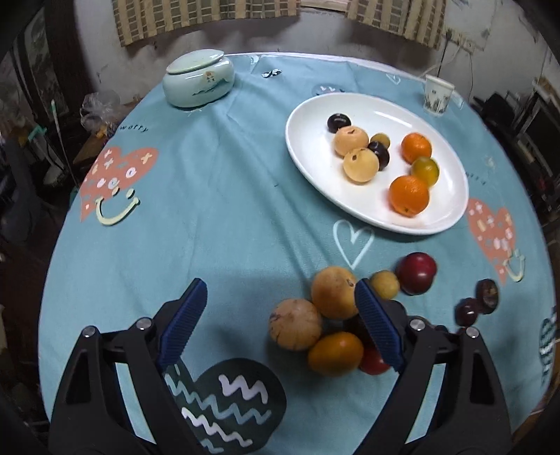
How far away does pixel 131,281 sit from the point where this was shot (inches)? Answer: It's 6.8 in away.
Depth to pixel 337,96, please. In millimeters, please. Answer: About 287 mm.
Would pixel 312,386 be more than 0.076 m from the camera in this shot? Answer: Yes.
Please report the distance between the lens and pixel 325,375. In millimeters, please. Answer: Roughly 128 mm.
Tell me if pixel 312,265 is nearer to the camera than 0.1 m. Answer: No.
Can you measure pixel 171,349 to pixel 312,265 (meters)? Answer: Somewhere around 0.141 m.
